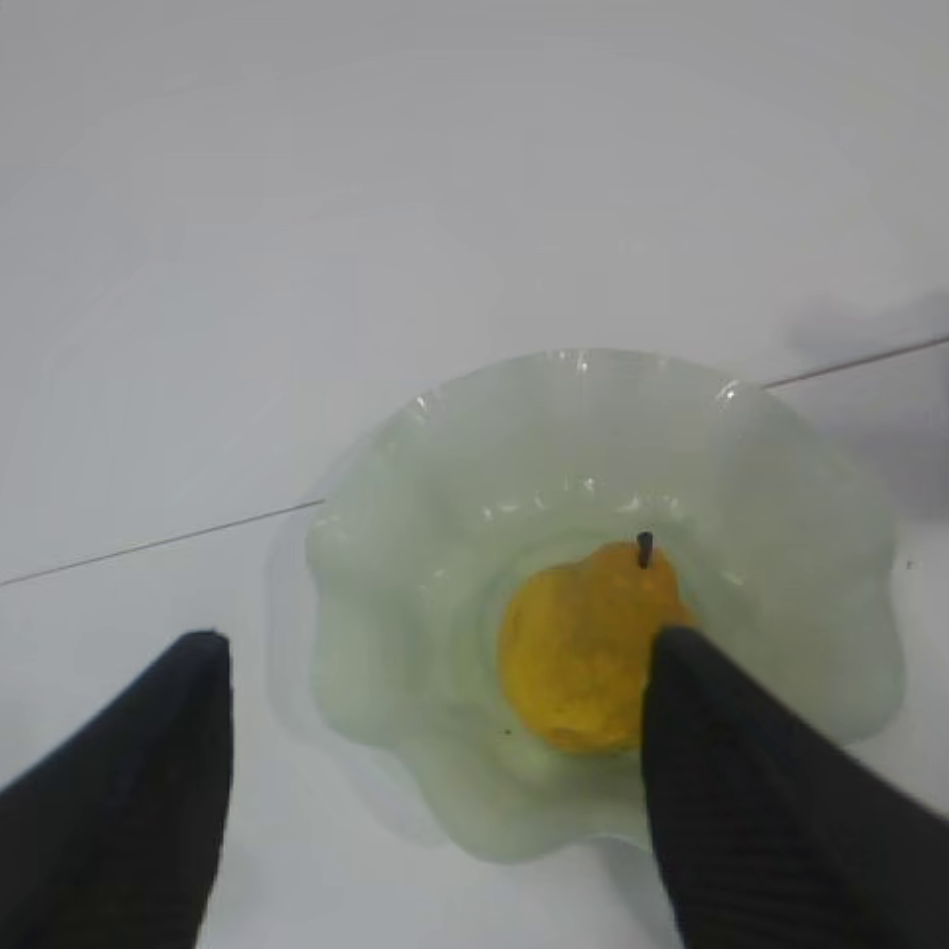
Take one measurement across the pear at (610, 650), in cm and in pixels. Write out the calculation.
Real size ≈ 7.1 cm
Opposite edges: (505, 692), (692, 618)
Apparent size = √((692 − 505)² + (692 − 618)²) = 201 px
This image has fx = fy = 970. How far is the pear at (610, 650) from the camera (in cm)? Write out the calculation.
Distance from the camera = focal length × real size / apparent size = 970 × 7.1 / 201 = 34.3 cm
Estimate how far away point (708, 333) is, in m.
0.497
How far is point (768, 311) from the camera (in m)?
0.501
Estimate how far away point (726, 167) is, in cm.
57.6
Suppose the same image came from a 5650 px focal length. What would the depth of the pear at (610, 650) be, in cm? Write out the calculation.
Distance from the camera = focal length × real size / apparent size = 5650 × 7.1 / 201 = 199.6 cm
